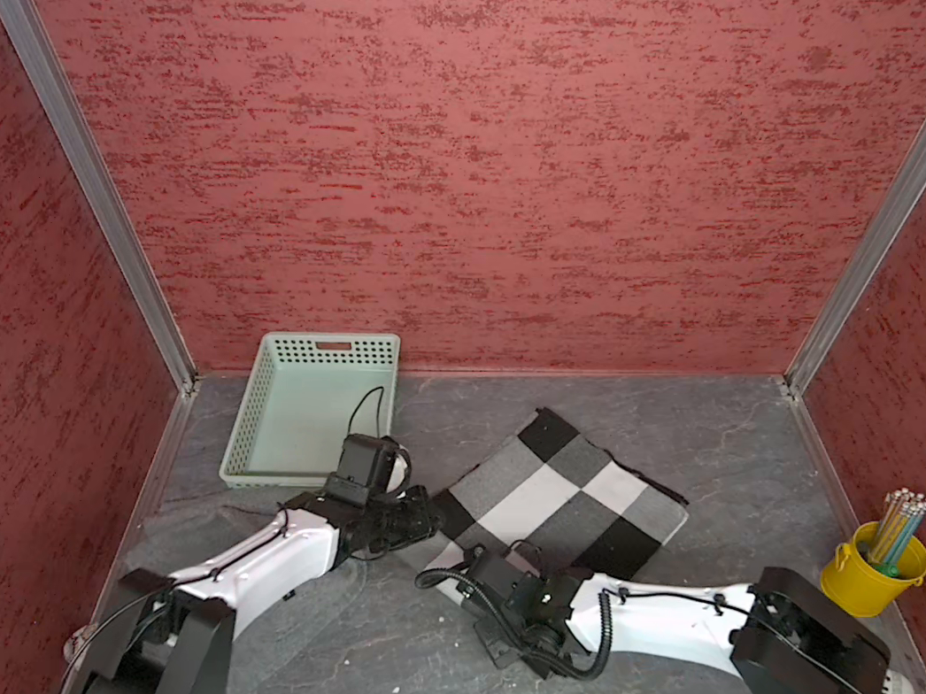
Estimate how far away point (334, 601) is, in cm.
92.2
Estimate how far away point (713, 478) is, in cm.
108.9
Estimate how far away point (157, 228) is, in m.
1.028
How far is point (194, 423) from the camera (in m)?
1.170
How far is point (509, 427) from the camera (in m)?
1.158
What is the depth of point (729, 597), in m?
0.521
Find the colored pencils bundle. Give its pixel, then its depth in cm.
(902, 512), 84.8 cm
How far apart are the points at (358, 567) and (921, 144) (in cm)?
100.2
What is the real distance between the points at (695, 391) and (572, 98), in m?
0.600
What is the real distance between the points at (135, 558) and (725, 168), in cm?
104.2
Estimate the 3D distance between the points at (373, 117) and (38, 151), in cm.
44.4
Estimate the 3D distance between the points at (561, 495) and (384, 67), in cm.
66.8
